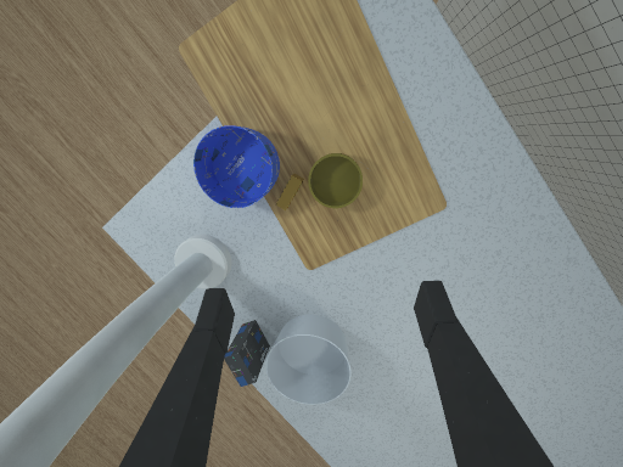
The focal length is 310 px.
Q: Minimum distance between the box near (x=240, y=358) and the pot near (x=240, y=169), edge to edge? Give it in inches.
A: around 8.5 inches
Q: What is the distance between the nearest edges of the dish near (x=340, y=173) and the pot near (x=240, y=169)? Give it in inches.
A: around 1.8 inches
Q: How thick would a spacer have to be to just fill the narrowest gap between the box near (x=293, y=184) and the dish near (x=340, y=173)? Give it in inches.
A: around 0.4 inches
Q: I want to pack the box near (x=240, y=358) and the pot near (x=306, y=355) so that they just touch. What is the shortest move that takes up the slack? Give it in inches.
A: around 0.4 inches
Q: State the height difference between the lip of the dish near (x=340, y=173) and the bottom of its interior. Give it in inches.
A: around 0.9 inches
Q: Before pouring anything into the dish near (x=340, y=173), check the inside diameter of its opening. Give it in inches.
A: around 2.7 inches
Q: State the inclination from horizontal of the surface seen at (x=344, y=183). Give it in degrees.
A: around 0 deg
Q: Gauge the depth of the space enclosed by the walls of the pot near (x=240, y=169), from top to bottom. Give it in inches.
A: around 2.0 inches
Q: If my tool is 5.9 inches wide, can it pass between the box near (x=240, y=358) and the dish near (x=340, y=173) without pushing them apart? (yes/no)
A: yes
